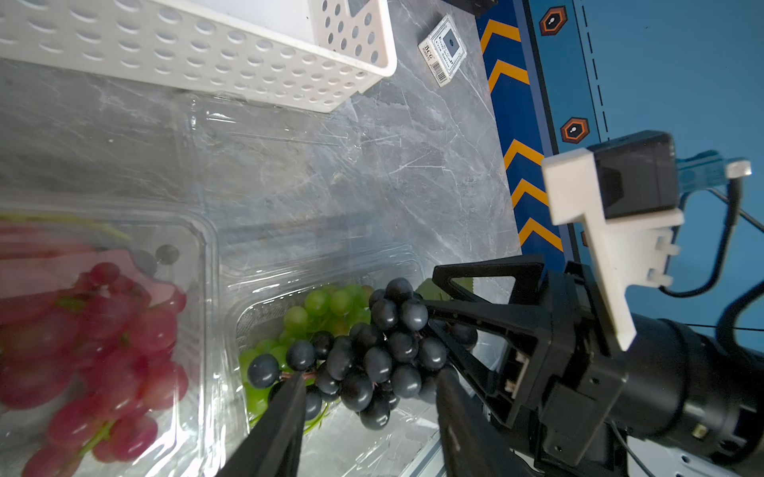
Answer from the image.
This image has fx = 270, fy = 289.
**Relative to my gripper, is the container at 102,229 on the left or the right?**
left

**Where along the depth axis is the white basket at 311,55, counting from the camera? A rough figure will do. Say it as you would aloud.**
seventeen centimetres

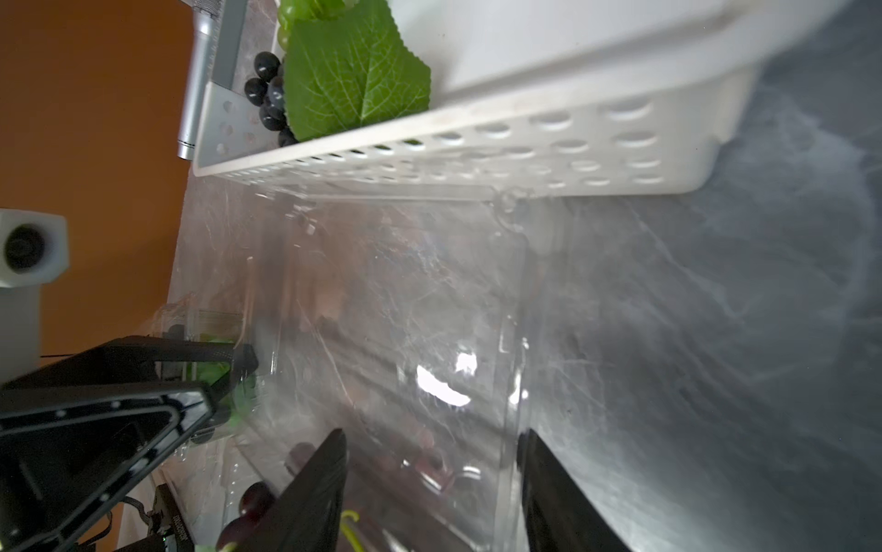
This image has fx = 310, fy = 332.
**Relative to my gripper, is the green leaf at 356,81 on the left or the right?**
left

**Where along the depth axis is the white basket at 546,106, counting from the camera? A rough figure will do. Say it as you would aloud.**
six centimetres

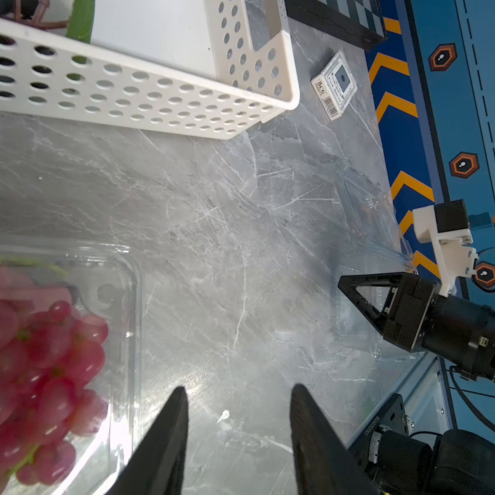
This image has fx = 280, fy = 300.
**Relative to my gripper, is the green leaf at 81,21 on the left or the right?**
left

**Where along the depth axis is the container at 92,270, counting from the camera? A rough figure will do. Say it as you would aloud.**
nineteen centimetres

